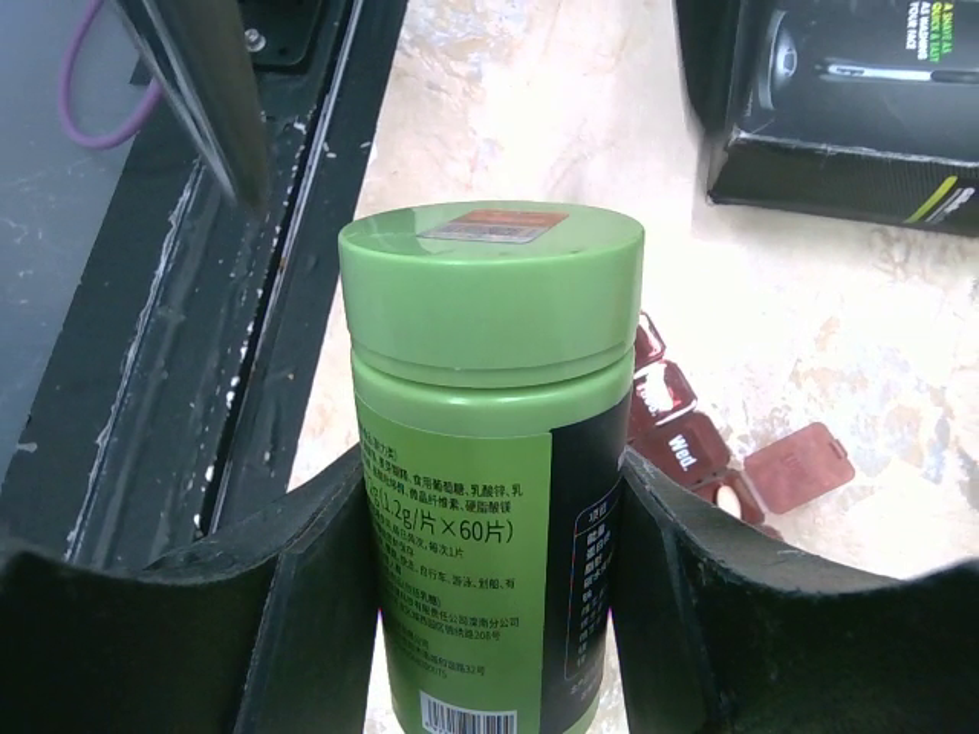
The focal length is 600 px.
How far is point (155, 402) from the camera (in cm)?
32.1
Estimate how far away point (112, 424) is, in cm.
31.8
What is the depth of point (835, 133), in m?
0.275
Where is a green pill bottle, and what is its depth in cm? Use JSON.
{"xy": [494, 309], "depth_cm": 7.9}
